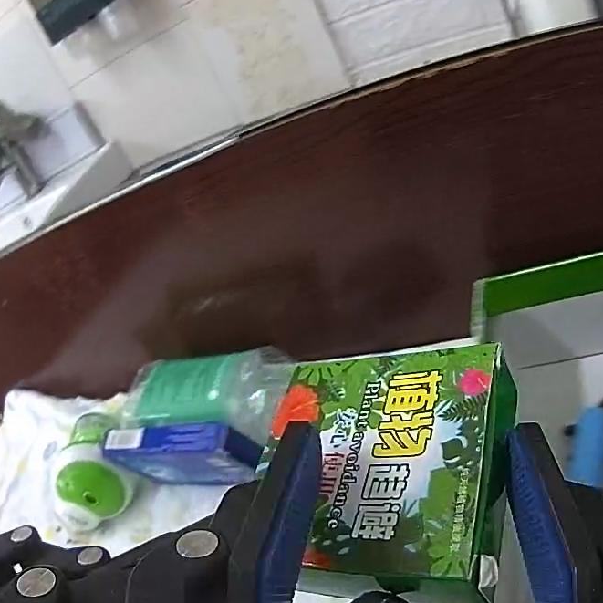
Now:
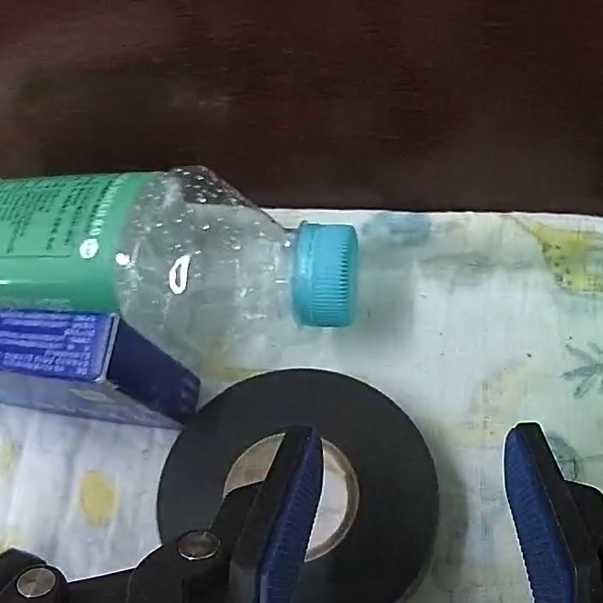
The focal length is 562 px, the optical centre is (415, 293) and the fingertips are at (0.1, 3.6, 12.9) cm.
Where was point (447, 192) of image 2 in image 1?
[413, 336]
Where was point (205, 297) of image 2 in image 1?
[271, 410]
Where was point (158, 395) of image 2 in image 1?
[251, 460]
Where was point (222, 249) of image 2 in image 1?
[278, 386]
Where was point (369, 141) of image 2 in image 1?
[369, 315]
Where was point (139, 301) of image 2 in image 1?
[238, 417]
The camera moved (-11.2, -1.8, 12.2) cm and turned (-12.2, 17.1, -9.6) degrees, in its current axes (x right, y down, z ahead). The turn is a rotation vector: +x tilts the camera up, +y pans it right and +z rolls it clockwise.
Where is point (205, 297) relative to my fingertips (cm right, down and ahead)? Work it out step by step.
In image 1: (271, 410)
Lens distortion: small
Corrected for the turn = (271, 410) rotated by (12.2, -17.1, 9.6) degrees = (66, 252)
Shift in x = 66 - 205 = -139 px
Pixels from centre = 66 - 415 = -349 px
Depth = (focal length * move right - pixels from centre * move ahead) / shift = (562 * (-11.2) - (-349) * 12.2) / (-139) = (-6294.4 - (-4257.8)) / (-139) = -2036.6 / (-139) = 14.7 cm
Right of the camera ~ -5.7 cm
Down from the camera ~ 0.1 cm
From the fingertips = (right, down, depth) - fingertips = (-5.7, 0.1, 14.7) - (0.1, 3.6, 12.9) = (-5.8, -3.5, 1.8) cm
If I closed now, would that point be between the fingertips? no
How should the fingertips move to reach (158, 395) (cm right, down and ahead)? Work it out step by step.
In image 1: (251, 460)
Lens distortion: significant, but it mostly cancels in the depth
Corrected for the turn = (251, 460) rotated by (12.2, -17.1, 9.6) degrees = (36, 303)
Shift in x = 36 - 158 = -122 px
Pixels from centre = 36 - 415 = -379 px
Depth = (focal length * move right - pixels from centre * move ahead) / shift = (562 * (-11.2) - (-379) * 12.2) / (-122) = (-6294.4 - (-4623.8)) / (-122) = -1670.6 / (-122) = 13.7 cm
Right of the camera ~ -6.9 cm
Down from the camera ~ 2.7 cm
From the fingertips = (right, down, depth) - fingertips = (-6.9, 2.7, 13.7) - (0.1, 3.6, 12.9) = (-7.0, -0.9, 0.8) cm
If I closed now, would that point be between the fingertips? no
